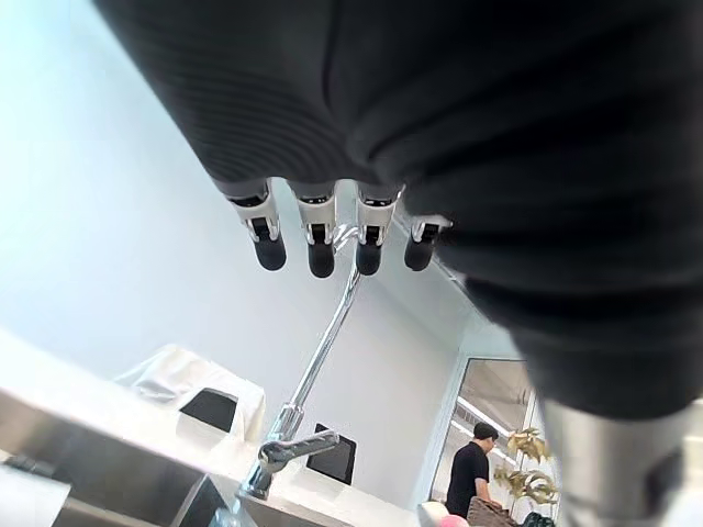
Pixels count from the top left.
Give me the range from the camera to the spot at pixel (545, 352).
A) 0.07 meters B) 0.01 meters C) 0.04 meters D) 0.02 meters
A
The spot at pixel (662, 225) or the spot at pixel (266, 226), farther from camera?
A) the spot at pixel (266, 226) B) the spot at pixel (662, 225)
A
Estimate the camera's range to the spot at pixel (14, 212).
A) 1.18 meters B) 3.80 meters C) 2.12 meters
A
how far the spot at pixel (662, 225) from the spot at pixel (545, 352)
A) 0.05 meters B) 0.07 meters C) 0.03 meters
C
